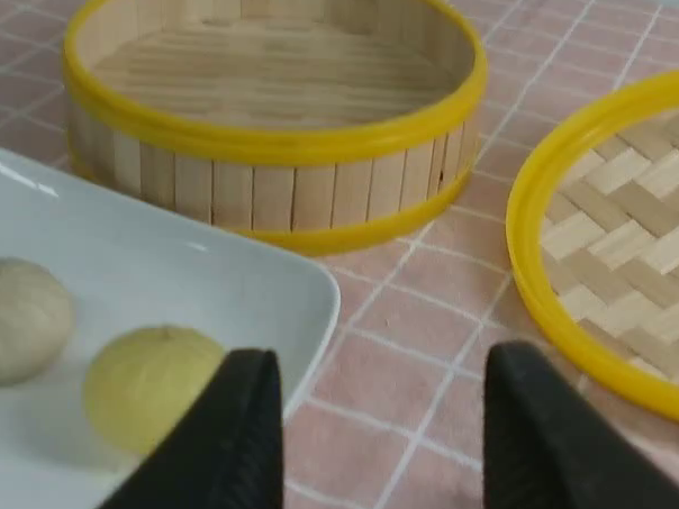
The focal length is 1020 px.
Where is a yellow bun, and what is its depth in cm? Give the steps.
Position in the image: (152, 371)
Edges: (100, 436), (184, 328)
Apparent span = sqrt((184 - 100)**2 + (436 - 328)**2) = 137 px
Real span ~ 4.6 cm
Depth = focal length * real span / apparent span = 1020 * 4.6 / 137 = 34.2 cm
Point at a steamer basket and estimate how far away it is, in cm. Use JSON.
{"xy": [277, 75], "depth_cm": 58.9}
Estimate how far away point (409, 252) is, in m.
0.496
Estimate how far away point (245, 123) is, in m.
0.536
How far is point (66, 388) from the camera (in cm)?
39.6
